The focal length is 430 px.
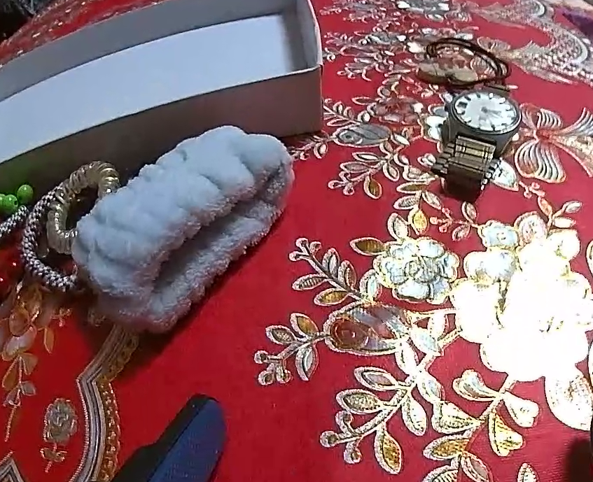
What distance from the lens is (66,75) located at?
338mm

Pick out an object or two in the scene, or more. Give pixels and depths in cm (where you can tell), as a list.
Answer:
- thin dark cord necklace (466, 58)
- metal watch (480, 131): 17.7 cm
- pale fluffy scrunchie (183, 222): 12.7 cm

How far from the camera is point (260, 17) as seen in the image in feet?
1.119

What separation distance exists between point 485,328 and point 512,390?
0.88 inches

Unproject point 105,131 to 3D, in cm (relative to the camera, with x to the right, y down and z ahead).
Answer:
(-9.1, -5.1, 18.4)

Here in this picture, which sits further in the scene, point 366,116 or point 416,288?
point 366,116

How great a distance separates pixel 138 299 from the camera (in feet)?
0.403

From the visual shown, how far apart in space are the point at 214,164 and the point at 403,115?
111 mm

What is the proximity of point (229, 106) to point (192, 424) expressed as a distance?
13.7 cm

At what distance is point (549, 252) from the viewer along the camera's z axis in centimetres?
14.0

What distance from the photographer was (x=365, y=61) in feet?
0.846

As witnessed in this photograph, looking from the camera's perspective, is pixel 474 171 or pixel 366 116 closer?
pixel 474 171

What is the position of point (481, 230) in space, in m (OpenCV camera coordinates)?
(0.068, -0.005, 0.151)

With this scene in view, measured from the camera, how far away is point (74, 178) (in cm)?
17.5

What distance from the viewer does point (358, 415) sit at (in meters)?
0.113

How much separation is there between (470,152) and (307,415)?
12.7cm

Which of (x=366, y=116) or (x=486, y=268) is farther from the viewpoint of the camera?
(x=366, y=116)

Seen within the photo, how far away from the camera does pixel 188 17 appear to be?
33.7 cm
